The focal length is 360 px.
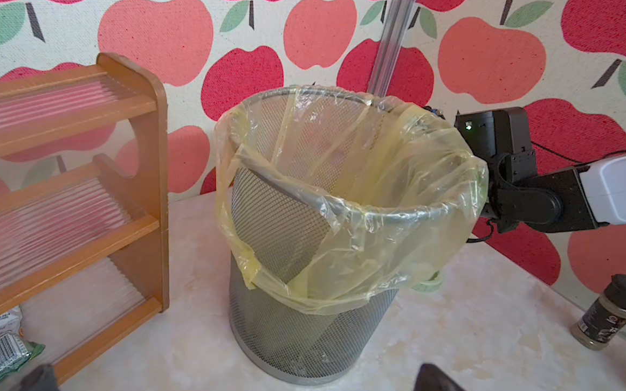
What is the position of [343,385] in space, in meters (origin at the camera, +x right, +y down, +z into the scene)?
(0.031, 0.215, 0.467)

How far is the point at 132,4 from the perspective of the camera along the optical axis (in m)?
0.461

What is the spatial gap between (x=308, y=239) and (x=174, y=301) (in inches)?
11.55

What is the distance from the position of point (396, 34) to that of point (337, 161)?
47.8cm

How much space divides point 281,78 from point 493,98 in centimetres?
39.8

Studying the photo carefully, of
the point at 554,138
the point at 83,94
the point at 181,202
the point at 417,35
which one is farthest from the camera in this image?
the point at 417,35

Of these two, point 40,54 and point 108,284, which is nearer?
point 40,54

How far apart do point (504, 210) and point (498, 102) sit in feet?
1.252

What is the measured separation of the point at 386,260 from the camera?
0.979ft

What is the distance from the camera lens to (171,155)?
2.043ft

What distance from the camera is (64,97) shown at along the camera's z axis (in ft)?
0.885

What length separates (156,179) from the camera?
0.345m

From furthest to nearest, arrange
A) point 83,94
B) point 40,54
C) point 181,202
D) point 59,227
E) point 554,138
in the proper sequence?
point 554,138
point 181,202
point 40,54
point 59,227
point 83,94

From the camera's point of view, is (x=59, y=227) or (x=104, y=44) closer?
(x=59, y=227)

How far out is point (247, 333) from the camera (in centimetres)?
44.2

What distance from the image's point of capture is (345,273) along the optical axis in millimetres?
296

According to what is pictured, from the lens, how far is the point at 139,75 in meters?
0.300

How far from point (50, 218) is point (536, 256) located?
0.814m

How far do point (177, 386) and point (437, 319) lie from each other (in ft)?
1.251

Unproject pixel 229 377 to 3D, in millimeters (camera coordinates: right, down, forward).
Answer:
(-103, 203, 431)

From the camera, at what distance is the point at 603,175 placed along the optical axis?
0.378 meters

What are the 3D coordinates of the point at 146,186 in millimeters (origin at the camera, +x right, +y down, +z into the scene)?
(-179, -9, 360)

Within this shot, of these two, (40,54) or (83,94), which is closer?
(83,94)
